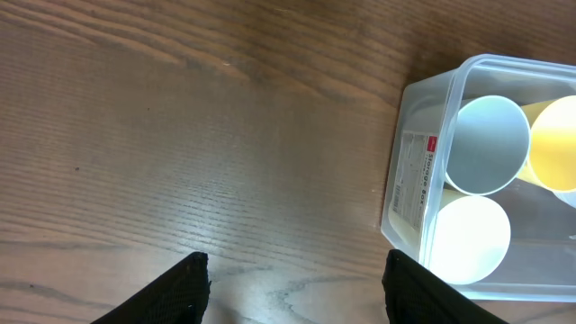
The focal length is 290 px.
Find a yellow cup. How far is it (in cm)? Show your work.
Pixel: (549, 171)
Edge pixels: (546, 102), (546, 188)
Size in the image = 188 - 102 = 86 px
Physical size ≈ 7.0 cm
Depth = focal length · physical size / size in the image = 290 · 7.0 / 86 = 23.6 cm
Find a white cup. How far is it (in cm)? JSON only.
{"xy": [490, 142], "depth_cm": 24.7}
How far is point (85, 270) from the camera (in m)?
0.281
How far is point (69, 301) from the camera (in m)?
0.283
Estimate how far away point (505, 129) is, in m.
0.234
